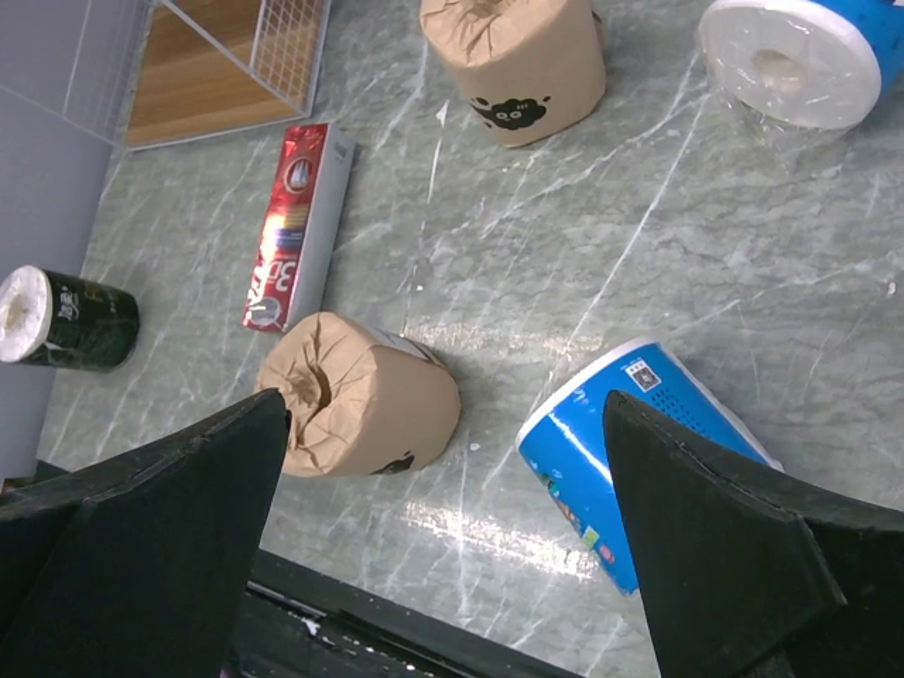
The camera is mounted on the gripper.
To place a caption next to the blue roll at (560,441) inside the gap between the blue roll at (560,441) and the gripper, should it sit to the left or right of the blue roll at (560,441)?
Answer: Left.
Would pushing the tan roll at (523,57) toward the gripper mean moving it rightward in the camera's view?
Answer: No.
